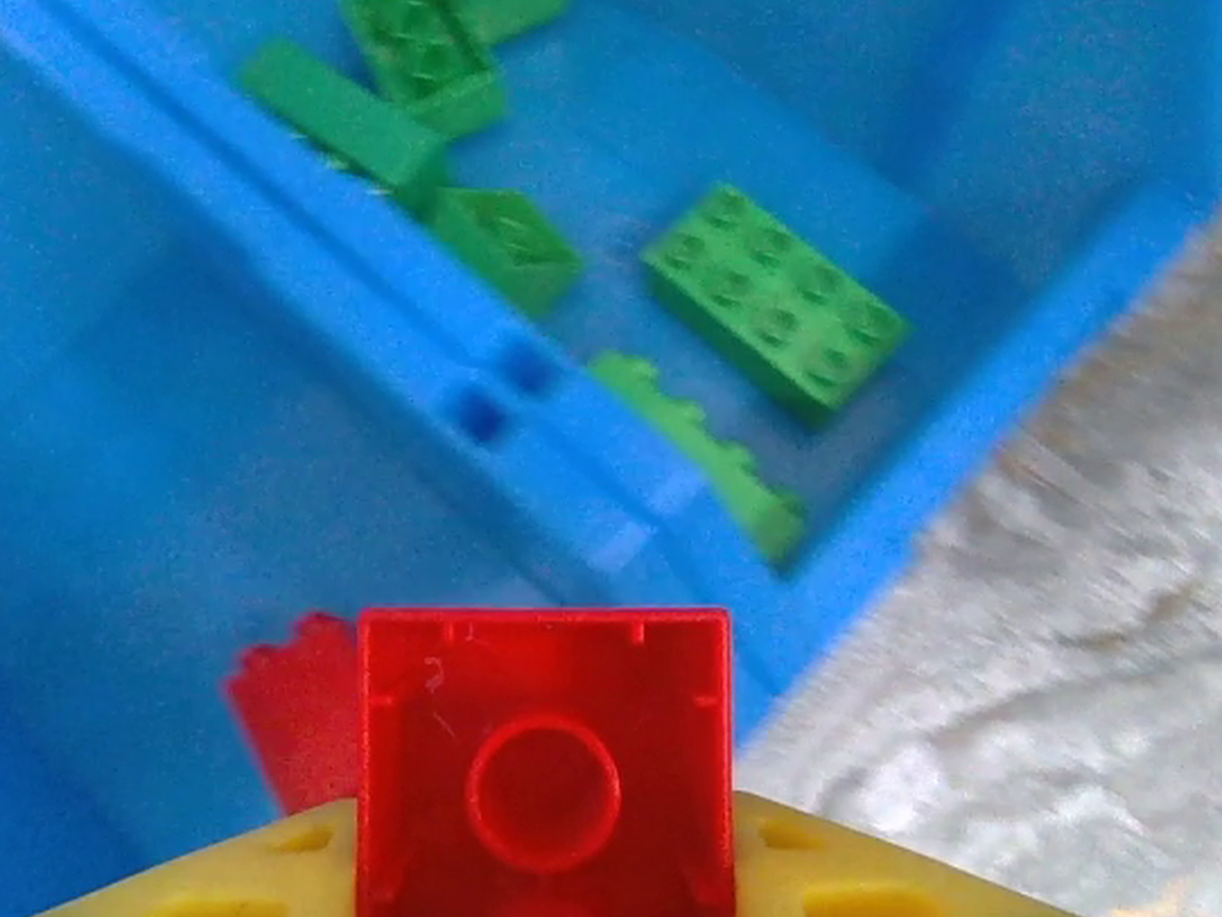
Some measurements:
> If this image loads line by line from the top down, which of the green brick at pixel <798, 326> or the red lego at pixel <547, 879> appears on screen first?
the green brick
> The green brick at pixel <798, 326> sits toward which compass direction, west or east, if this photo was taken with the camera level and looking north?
east
